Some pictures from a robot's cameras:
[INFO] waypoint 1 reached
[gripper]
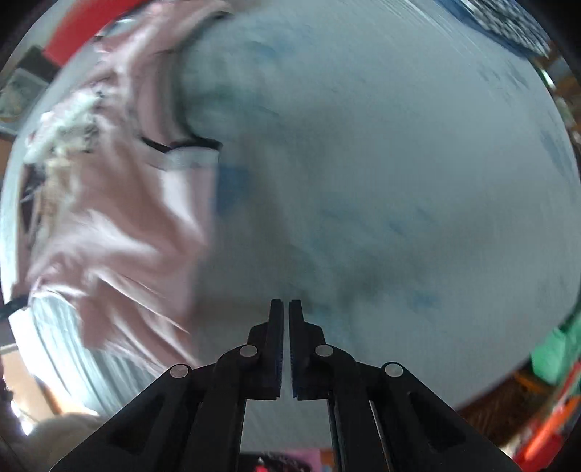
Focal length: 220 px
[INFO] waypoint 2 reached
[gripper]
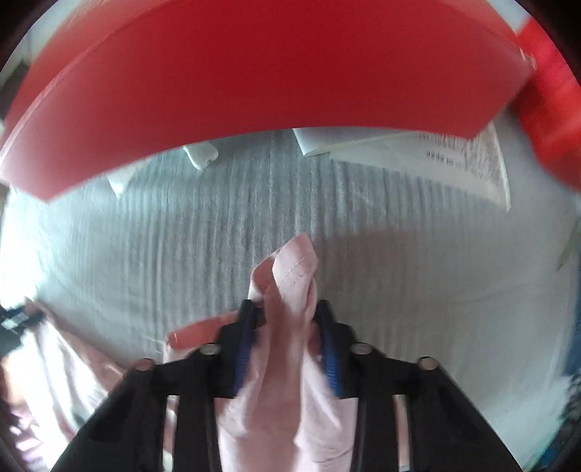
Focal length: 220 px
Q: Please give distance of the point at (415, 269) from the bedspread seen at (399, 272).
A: 1.0 centimeters
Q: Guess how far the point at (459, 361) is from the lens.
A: Close to 9.9 centimeters.
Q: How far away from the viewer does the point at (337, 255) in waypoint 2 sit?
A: It's roughly 11.6 centimeters from the lens.
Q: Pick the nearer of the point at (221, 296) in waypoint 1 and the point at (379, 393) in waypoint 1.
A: The point at (379, 393) in waypoint 1, I think.
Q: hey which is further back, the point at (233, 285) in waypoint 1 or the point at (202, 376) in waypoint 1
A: The point at (233, 285) in waypoint 1 sits farther back.
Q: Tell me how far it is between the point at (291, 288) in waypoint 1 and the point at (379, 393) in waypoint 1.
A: Approximately 9.0 centimeters.
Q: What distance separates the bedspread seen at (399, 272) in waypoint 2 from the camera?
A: The camera is 11.0 centimeters from the bedspread seen at (399, 272) in waypoint 2.
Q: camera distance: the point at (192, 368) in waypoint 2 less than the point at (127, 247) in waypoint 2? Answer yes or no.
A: yes
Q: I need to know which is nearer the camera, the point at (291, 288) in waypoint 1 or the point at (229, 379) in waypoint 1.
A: I'd say the point at (229, 379) in waypoint 1.
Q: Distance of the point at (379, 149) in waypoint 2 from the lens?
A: The camera is 11.8 centimeters from the point at (379, 149) in waypoint 2.
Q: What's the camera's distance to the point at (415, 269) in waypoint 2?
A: It's 10.9 centimeters away.
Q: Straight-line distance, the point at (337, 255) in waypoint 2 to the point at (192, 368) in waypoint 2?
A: That's roughly 8.7 centimeters.
